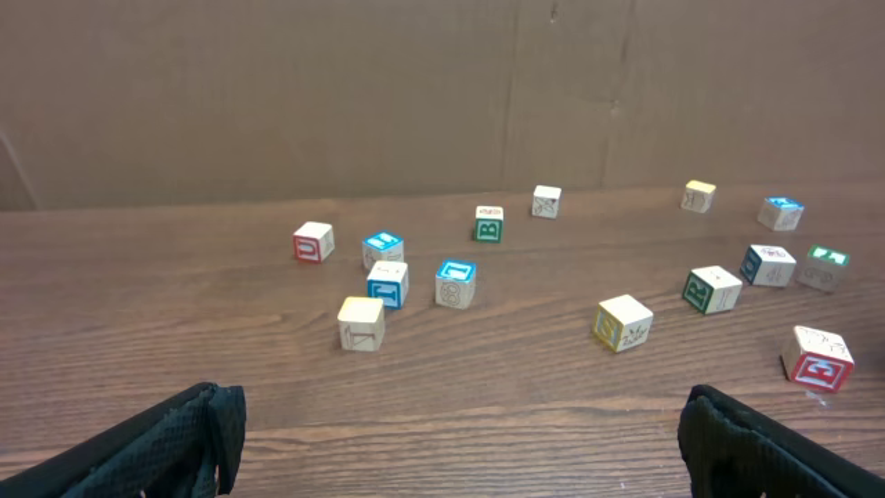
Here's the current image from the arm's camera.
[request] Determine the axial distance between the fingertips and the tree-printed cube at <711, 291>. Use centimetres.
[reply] 26 centimetres
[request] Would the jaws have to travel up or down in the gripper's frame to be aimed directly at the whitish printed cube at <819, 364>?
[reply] down
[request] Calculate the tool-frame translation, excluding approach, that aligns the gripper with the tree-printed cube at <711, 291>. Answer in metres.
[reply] right: 0.23 metres, then down: 0.13 metres
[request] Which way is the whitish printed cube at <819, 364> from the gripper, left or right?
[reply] right
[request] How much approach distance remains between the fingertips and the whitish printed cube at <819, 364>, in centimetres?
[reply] 18 centimetres
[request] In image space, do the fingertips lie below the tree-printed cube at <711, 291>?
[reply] yes
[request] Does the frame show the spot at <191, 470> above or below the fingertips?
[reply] below
